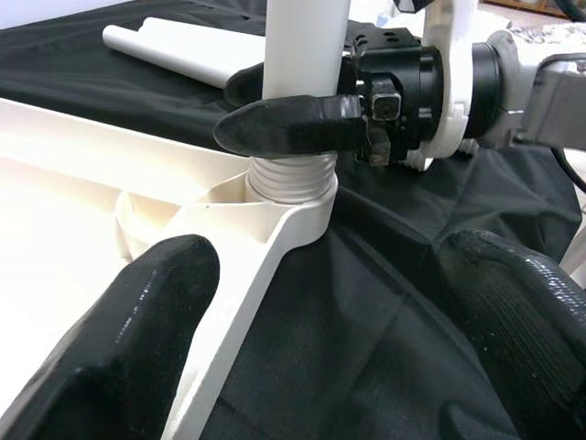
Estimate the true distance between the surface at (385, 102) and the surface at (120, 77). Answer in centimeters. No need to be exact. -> 37 centimeters
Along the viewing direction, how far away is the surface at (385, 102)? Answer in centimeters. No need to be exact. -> 17 centimeters
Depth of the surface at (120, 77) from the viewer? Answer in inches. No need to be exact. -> 17 inches
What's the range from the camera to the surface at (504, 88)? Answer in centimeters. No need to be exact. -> 18 centimeters
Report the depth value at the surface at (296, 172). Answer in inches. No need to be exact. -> 8 inches
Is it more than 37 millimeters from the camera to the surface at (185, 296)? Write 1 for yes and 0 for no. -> 1
